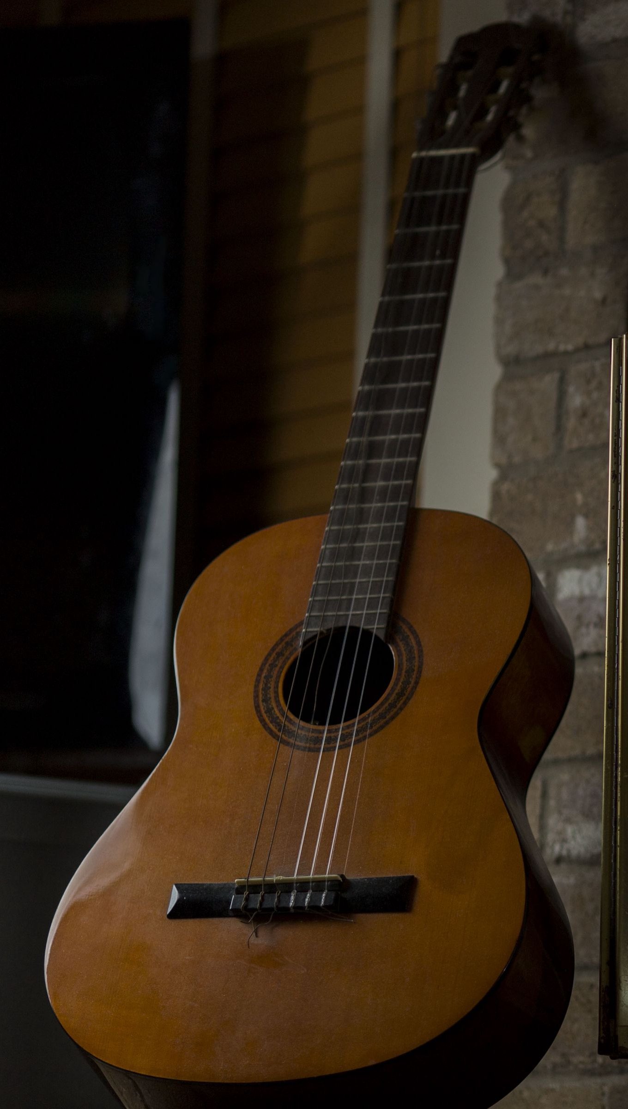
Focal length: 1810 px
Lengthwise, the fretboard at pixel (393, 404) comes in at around 0.44 metres.
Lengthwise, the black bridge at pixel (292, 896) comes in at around 0.18 metres.
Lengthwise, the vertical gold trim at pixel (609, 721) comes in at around 0.55 metres.
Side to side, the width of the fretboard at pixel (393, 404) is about 0.06 metres.
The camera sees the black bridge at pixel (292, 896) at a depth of 1.31 metres.
